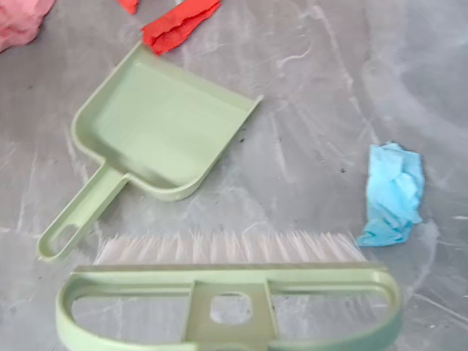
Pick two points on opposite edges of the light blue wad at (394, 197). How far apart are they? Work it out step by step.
Physical span ≈ 3.6 cm
Opposite edges: (367, 193), (421, 201)
Span in the image = sqrt((421 - 367)^2 + (201 - 193)^2) = 55 px
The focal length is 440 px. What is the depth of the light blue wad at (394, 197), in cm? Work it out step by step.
Depth = focal length * physical span / span in the image = 440 * 3.6 / 55 = 28.8 cm
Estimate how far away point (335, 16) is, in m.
0.416
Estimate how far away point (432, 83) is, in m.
0.372
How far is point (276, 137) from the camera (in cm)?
36.0
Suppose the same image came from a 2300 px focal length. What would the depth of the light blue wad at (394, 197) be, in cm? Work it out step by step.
Depth = focal length * physical span / span in the image = 2300 * 3.6 / 55 = 150.5 cm
